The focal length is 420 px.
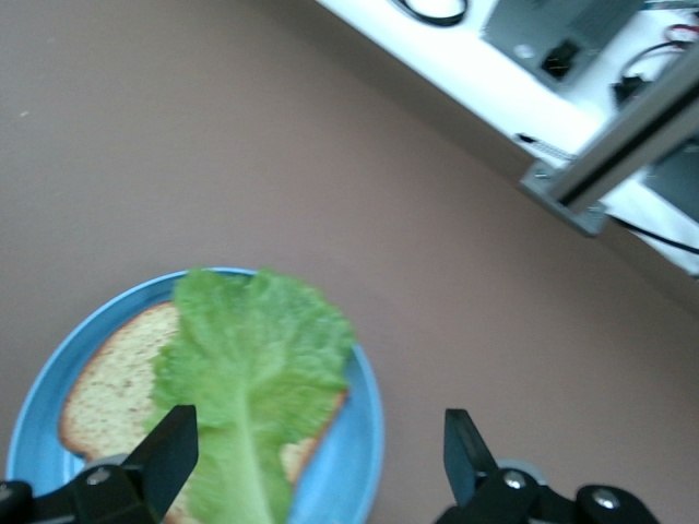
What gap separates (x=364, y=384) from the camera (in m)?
0.265

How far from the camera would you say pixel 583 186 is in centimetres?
35.1

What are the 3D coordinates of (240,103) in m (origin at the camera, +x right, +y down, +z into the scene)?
(-0.098, -0.142, 0.371)

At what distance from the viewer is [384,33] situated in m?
0.454

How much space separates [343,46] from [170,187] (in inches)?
9.15

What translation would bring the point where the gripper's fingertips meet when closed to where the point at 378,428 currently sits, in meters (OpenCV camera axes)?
(0.027, 0.039, 0.090)

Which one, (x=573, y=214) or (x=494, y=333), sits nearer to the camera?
(x=494, y=333)

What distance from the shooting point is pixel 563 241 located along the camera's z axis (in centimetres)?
37.4

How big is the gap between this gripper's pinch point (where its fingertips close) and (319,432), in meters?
0.097

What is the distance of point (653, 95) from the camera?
27.4 centimetres

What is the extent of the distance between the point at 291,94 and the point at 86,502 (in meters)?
0.359

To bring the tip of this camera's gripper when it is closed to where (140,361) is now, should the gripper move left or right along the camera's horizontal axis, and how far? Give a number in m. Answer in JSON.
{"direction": "left", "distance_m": 0.110}

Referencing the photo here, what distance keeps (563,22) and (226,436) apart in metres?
0.482

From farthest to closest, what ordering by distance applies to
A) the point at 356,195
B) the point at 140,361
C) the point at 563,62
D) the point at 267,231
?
the point at 563,62
the point at 356,195
the point at 267,231
the point at 140,361

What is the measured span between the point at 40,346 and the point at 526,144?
433 millimetres

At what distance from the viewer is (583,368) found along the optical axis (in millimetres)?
326

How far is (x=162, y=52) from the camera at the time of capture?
37.8 centimetres

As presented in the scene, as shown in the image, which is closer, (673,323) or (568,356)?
(568,356)

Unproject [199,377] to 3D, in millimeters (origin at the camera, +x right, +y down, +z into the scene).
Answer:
(-84, 62, 232)

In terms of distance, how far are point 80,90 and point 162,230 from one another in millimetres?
152

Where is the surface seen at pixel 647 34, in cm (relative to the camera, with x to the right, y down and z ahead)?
(38.7, -30.2, 55.1)

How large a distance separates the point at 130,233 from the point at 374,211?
185mm

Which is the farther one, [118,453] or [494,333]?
[494,333]

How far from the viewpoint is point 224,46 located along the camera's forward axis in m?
0.396

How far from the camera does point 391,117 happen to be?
1.306 ft

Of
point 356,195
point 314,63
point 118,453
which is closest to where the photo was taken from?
point 118,453

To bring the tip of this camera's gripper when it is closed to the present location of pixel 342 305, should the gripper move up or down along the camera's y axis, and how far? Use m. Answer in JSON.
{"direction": "up", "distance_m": 0.030}
